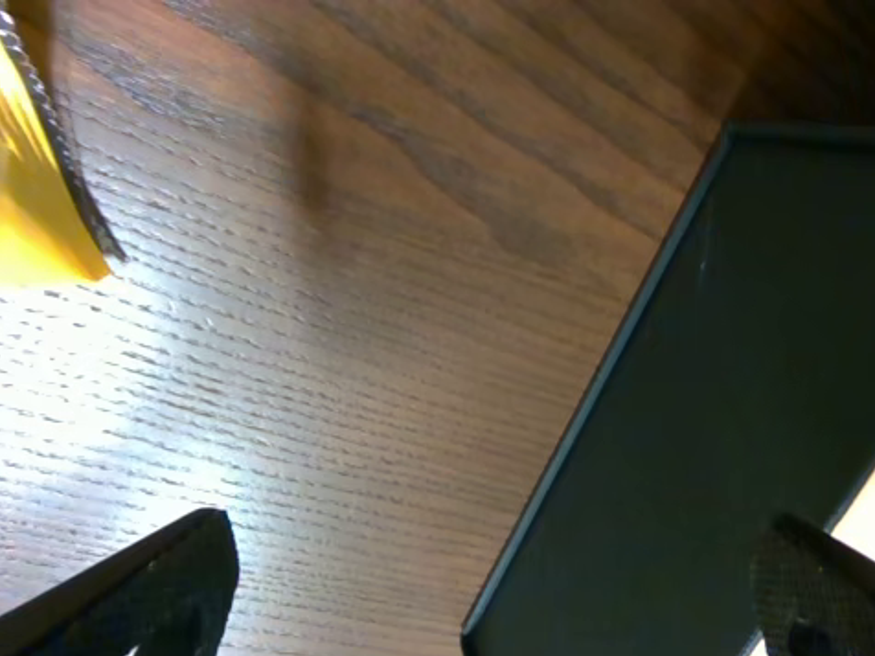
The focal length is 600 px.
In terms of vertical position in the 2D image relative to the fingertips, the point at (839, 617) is further down.
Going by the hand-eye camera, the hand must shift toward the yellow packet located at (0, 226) up.
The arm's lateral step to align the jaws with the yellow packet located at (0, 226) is 0.090 m to the left.
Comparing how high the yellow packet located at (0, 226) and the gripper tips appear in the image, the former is higher.
